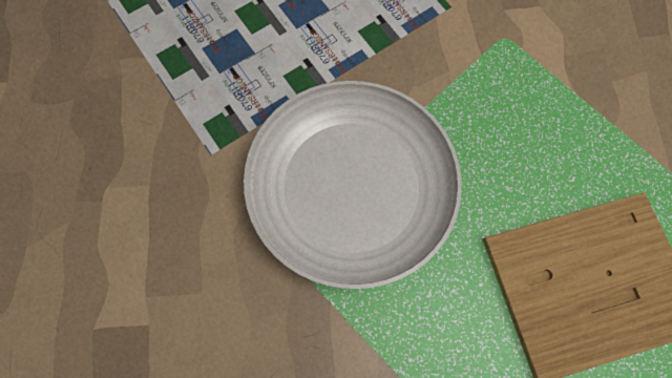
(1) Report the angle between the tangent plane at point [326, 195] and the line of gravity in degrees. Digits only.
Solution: 90
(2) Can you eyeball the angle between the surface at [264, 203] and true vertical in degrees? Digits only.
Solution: 59
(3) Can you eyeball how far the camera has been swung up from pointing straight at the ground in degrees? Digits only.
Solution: 17
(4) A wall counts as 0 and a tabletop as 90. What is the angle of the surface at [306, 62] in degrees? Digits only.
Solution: 90
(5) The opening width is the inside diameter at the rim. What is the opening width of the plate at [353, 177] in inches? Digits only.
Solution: 7
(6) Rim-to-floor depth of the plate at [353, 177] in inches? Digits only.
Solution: 1
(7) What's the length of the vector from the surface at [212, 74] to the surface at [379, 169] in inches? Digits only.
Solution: 8
